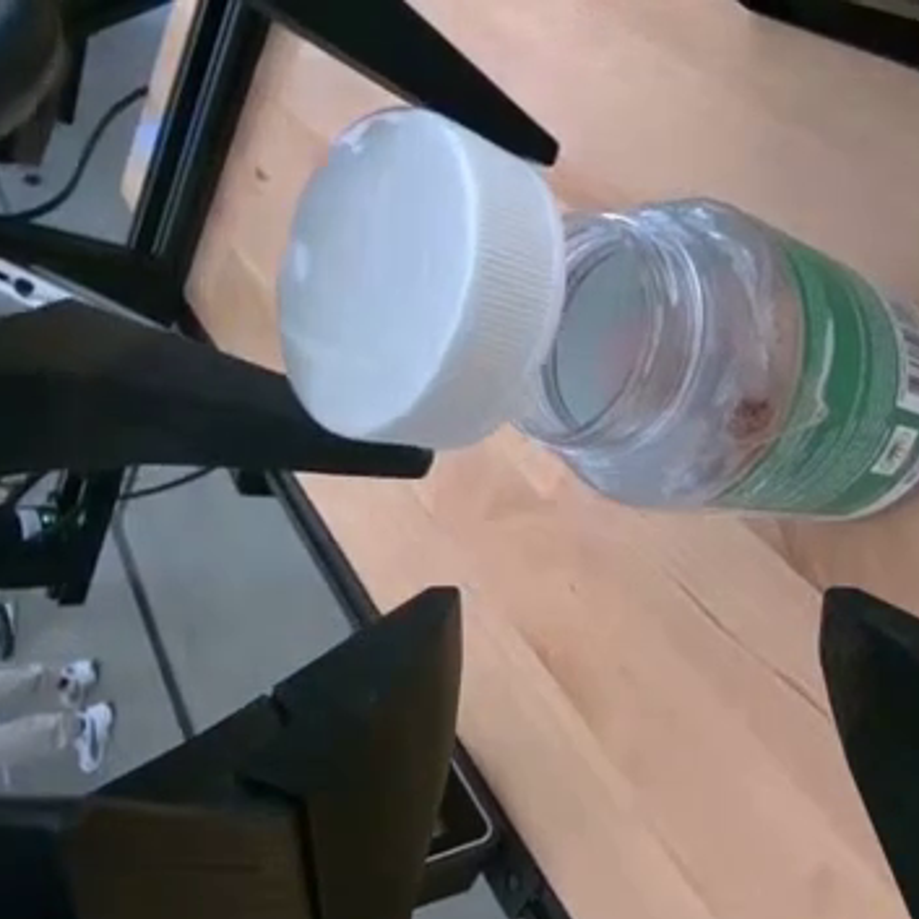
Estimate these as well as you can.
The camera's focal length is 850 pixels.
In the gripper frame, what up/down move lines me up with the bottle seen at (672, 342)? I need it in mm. 27 up
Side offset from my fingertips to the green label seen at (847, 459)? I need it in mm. 48 right
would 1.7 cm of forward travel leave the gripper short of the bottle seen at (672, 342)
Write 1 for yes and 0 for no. 1
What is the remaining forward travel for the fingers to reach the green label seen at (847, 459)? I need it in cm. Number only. 7.2
